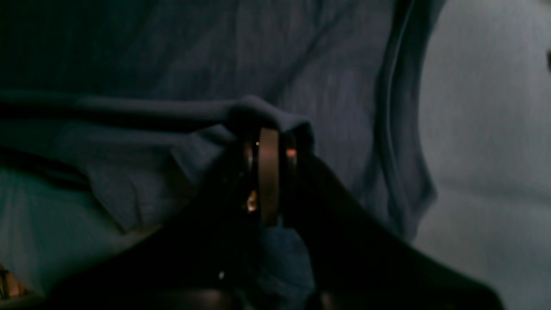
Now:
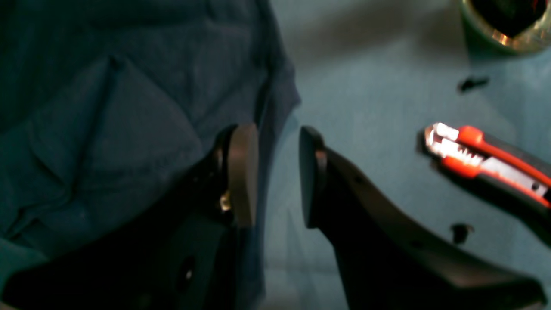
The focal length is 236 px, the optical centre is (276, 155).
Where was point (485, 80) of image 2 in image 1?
out of view
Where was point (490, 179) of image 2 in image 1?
out of view
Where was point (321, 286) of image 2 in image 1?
[443, 186]
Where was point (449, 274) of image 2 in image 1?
on the gripper
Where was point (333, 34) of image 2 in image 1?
out of view
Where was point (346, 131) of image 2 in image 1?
[478, 25]
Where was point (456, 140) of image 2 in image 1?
out of view
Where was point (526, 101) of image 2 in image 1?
out of view
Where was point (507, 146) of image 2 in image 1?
out of view
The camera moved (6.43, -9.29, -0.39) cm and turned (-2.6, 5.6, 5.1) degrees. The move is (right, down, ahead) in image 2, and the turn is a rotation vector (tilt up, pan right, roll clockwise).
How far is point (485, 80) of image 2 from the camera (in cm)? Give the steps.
Match in image 1: out of view, so can't triangulate
Depth by eye ≈ 16.9 cm
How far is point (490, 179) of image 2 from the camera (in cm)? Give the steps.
Match in image 1: out of view, so can't triangulate
Depth by eye ≈ 15.5 cm
